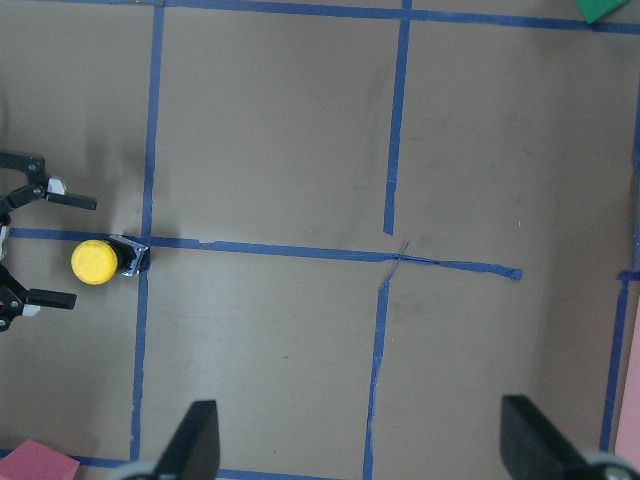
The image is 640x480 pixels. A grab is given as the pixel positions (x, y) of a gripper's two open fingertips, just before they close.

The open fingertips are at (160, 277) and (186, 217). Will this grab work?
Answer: No

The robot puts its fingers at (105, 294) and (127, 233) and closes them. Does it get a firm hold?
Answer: Yes

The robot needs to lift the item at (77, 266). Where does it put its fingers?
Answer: [[104, 226], [119, 290]]

